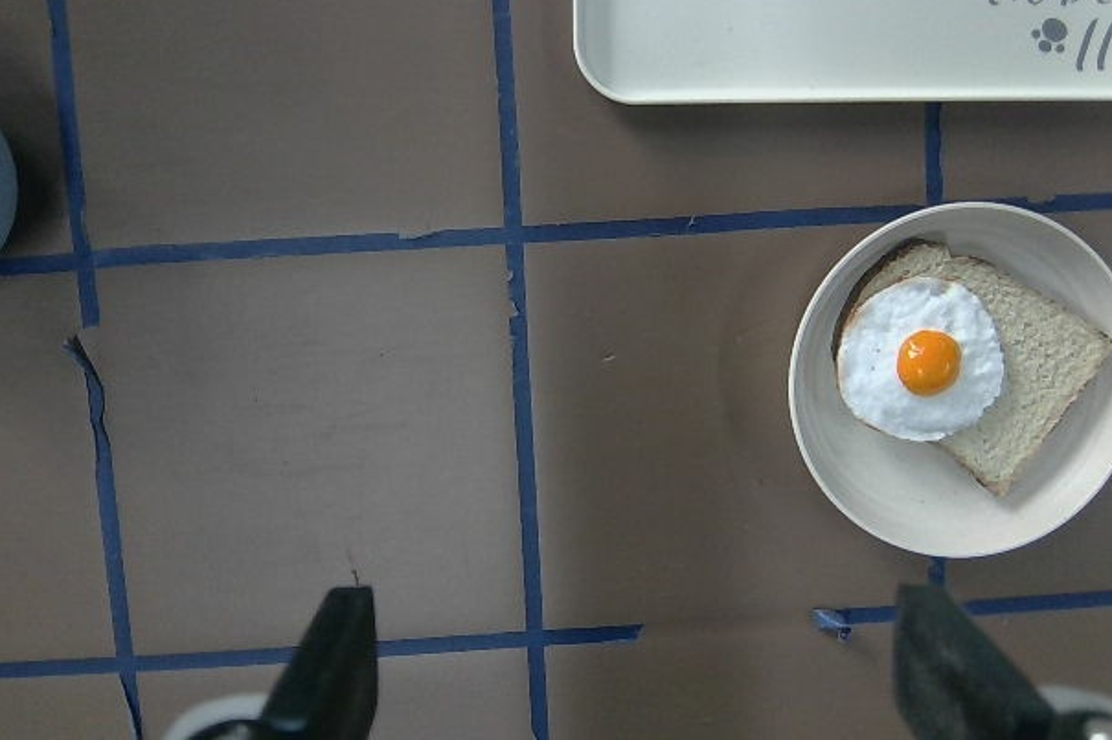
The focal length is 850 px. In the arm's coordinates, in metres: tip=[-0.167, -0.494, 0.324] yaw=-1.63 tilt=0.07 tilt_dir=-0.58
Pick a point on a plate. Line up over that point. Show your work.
Plate: at (888, 502)
Going straight down, the gripper lands at: (567, 374)
Offset right in the image ≈ 0.183 m
Offset up in the image ≈ -0.077 m
Image right, in the arm's axes = (cos(yaw), sin(yaw)) = (cos(-1.63), sin(-1.63)) = (-0.059, -0.998)
Image up, in the arm's axes = (-sin(yaw), cos(yaw)) = (0.998, -0.059)
Move = offset right · image right + offset up · image up = 0.183 · (-0.059, -0.998) + (-0.077) · (0.998, -0.059) = (-0.088, -0.178) m
Target = tip + move = (-0.167, -0.494) + (-0.088, -0.178) = (-0.255, -0.672) m
Length of the move = √((-0.088)² + (-0.178)²) = 0.199 m
Lined up to begin with (within 0.02 m)? 0.199 ≥ 0.02, so no
